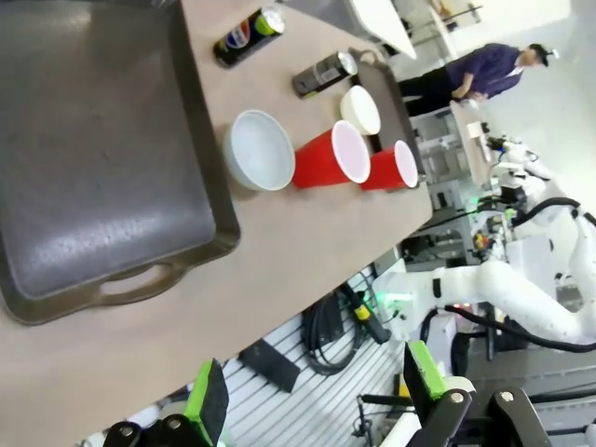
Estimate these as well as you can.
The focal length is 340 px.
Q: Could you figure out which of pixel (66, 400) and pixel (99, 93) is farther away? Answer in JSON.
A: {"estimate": "pixel (99, 93)"}
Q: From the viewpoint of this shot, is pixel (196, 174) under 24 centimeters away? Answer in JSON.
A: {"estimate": false}
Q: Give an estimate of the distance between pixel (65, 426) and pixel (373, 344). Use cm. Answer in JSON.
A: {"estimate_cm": 78.3}
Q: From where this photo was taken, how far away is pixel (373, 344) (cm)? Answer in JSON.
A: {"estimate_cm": 86.8}
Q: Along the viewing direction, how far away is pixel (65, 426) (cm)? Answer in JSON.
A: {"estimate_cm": 23.5}
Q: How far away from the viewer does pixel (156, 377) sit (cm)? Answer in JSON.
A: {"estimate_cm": 33.1}
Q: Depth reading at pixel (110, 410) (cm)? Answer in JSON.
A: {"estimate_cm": 27.9}
